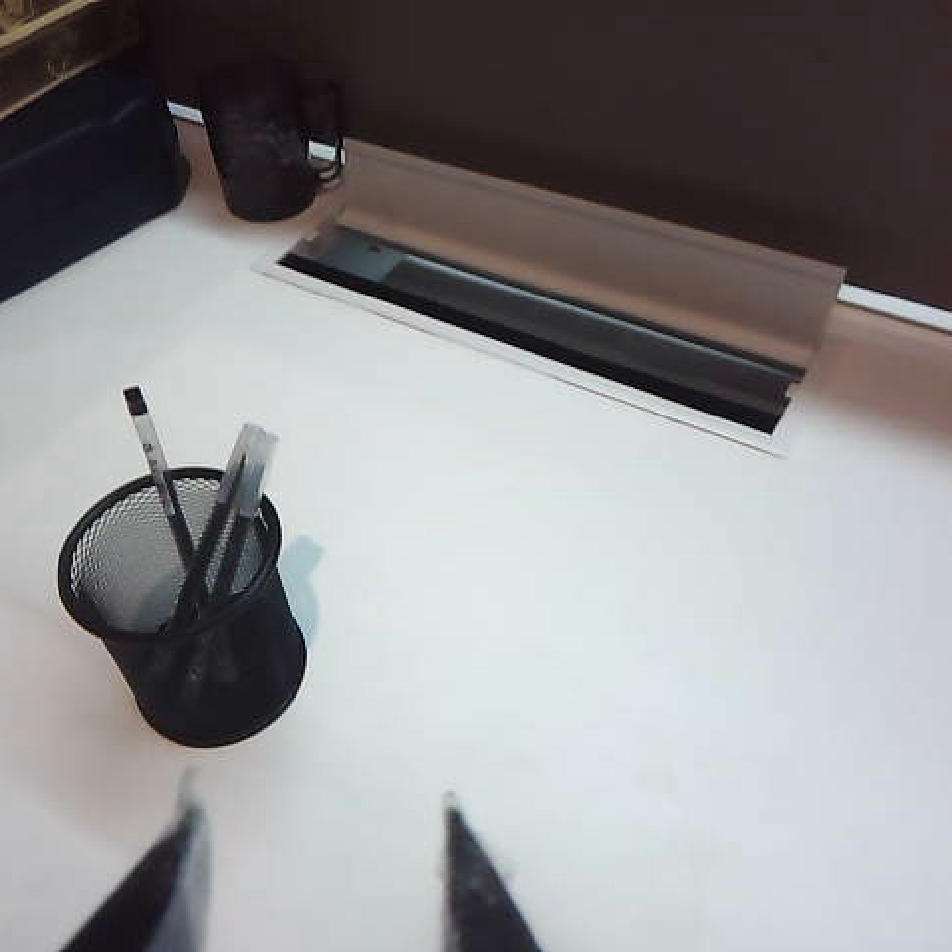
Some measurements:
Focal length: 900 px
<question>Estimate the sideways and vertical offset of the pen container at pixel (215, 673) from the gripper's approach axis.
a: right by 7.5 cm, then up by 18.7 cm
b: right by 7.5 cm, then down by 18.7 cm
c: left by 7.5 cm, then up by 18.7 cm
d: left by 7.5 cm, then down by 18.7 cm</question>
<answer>d</answer>
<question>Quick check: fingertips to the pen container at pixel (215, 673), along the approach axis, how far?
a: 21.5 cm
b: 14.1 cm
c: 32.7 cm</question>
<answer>a</answer>
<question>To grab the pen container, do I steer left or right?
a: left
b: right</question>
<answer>a</answer>
